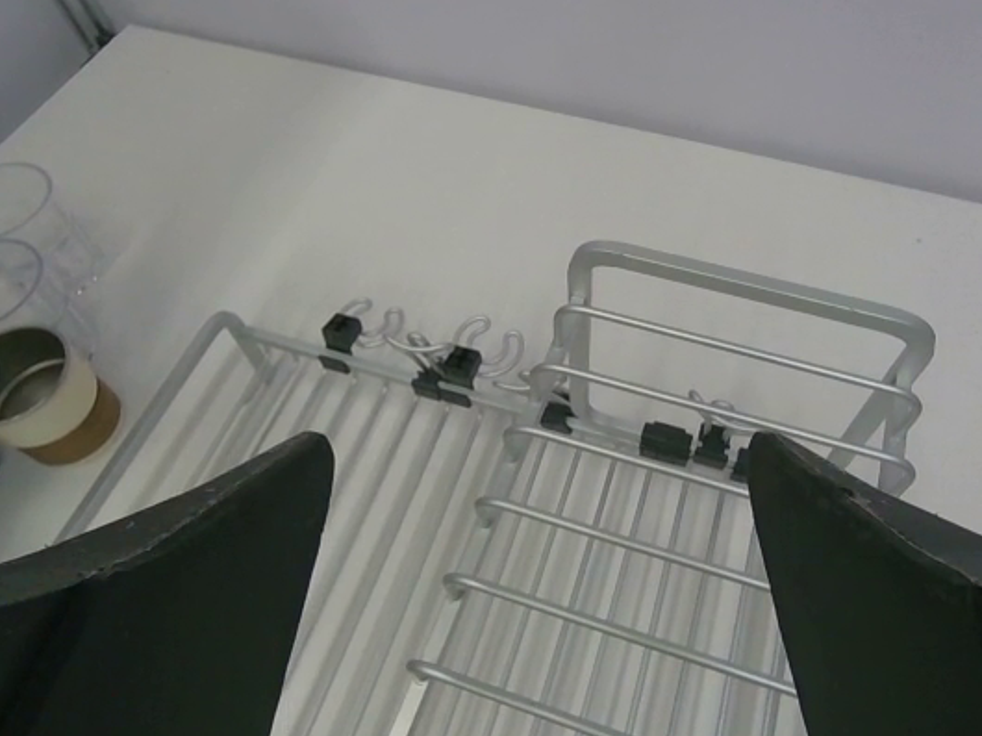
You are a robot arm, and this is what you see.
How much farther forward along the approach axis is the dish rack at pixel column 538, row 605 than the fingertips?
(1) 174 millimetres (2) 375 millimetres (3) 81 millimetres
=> 3
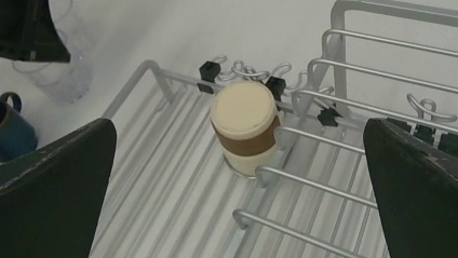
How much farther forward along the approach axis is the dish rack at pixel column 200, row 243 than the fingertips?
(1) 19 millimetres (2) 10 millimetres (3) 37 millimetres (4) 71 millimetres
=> 4
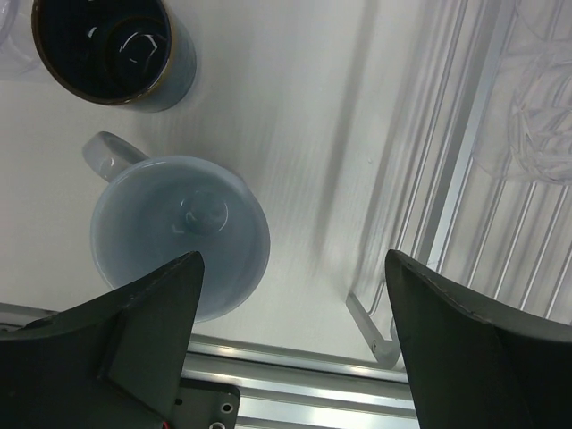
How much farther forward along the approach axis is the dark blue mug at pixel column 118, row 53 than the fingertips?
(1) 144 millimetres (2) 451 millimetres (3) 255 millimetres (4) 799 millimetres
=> 1
